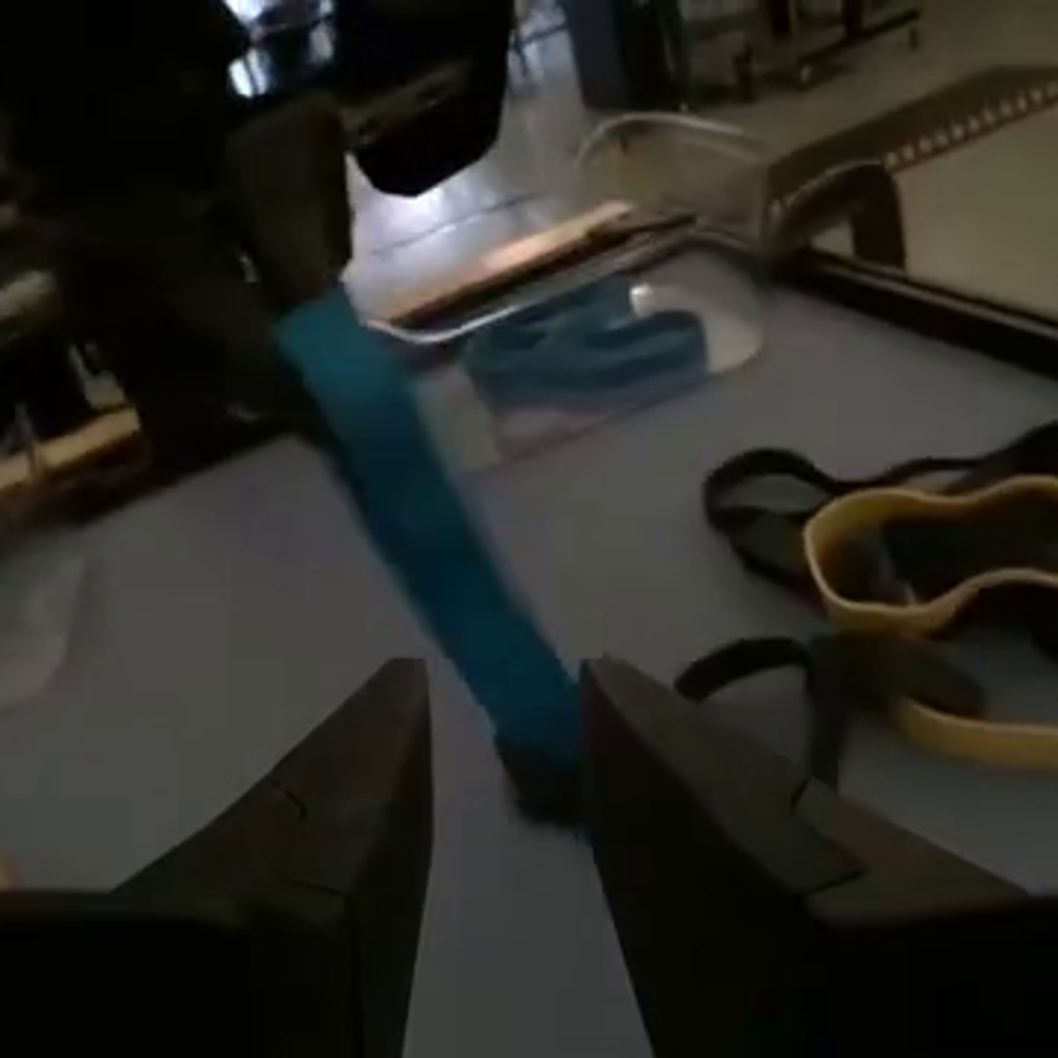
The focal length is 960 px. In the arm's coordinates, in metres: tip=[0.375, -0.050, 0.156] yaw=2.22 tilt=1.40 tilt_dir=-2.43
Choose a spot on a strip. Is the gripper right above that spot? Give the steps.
Strip: pixel (354, 412)
Where the gripper would land: below the picture
Error right in the picture ~ -0.025 m
Error up in the picture ~ 0.094 m
Picture right, in the arm's axes = (cos(yaw), sin(yaw)) = (cos(2.22), sin(2.22)) = (-0.605, 0.797)
Picture up, in the arm's axes = (-sin(yaw), cos(yaw)) = (-0.797, -0.605)
Move = error right * picture right + error up * picture up = -0.025 * (-0.605, 0.797) + 0.094 * (-0.797, -0.605) = (-0.060, -0.077) m
Target = tip + move = (0.375, -0.050) + (-0.060, -0.077) = (0.315, -0.127) m
Distance to move = sqrt((-0.060)**2 + (-0.077)**2) = 0.098 m
Lined up (within 0.02 m)? 0.098 >= 0.02, so no
